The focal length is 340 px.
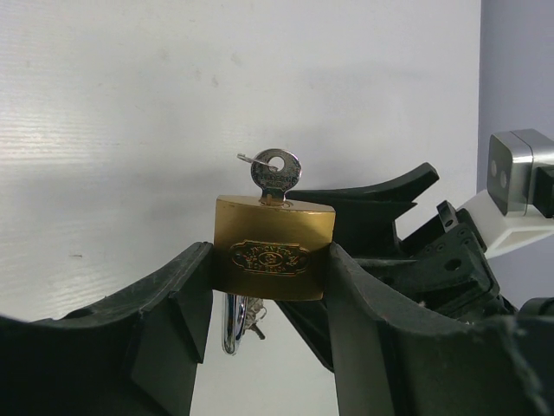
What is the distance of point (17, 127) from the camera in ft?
0.733

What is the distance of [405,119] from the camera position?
45.1 centimetres

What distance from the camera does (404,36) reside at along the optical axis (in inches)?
17.19

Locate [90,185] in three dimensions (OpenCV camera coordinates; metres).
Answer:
(-0.142, -0.019, 0.251)

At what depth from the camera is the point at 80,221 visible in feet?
0.817

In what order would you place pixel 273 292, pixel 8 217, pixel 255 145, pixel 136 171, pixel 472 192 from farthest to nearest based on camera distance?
1. pixel 472 192
2. pixel 255 145
3. pixel 136 171
4. pixel 8 217
5. pixel 273 292

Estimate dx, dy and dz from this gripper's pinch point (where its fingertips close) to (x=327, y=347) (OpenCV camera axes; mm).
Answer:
(32, 63, 47)

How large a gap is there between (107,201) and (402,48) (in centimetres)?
39.6

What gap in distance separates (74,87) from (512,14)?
67.3 cm

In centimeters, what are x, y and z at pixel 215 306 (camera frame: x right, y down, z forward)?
(-6.1, 8.9, 31.9)

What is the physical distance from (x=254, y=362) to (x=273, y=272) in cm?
25.5

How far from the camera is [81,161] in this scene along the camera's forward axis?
0.246 meters

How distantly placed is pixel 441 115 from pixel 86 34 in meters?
0.459

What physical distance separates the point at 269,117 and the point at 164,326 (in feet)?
0.901

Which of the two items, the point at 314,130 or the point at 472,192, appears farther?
the point at 472,192

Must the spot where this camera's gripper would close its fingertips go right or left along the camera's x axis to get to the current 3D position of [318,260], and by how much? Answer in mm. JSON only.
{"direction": "right", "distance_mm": 20}

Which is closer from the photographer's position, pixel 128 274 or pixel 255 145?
pixel 128 274

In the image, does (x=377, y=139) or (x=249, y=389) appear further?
(x=377, y=139)

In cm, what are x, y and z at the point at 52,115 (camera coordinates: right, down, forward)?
(-15.9, -6.7, 23.3)

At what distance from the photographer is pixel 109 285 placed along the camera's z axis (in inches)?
10.40

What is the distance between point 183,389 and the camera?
10.5 centimetres

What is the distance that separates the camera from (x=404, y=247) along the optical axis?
0.820 feet

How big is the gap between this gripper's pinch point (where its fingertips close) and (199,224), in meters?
0.166

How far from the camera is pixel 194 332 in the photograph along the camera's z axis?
0.379 ft

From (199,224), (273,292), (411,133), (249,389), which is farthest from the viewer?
(411,133)

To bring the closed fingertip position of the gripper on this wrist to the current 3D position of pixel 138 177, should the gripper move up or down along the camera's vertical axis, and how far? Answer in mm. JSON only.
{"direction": "up", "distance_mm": 43}

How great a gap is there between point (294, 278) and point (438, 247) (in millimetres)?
113
